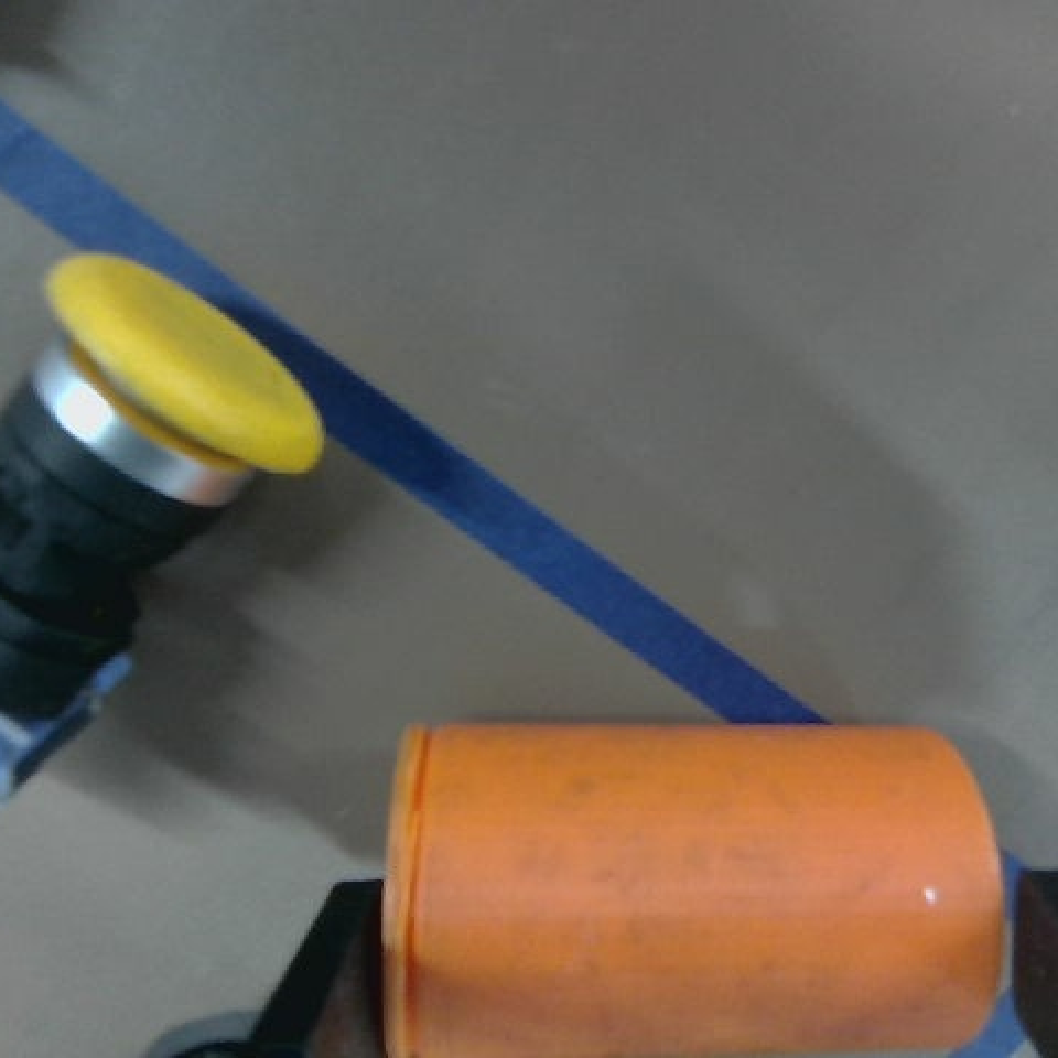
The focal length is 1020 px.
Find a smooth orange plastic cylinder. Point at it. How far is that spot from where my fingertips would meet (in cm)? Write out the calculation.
Where the fingertips would meet: at (693, 899), depth ≈ 16.0 cm
Smooth orange plastic cylinder: at (605, 891), depth ≈ 13.1 cm
Ahead = object depth − fingertip depth = 13.1 − 16.0 = -2.9 cm
Right of the fingertips ≈ -1.4 cm
Down from the fingertips ≈ -1.2 cm
Total distance = √(ahead² + right² + down²) = √((-2.9)² + (-1.4)² + (-1.2)²) = 3.4 cm
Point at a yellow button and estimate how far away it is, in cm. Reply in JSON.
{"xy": [159, 342], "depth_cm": 12.4}
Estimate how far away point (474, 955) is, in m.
0.128
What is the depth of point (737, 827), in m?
0.137
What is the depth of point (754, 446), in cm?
16.5
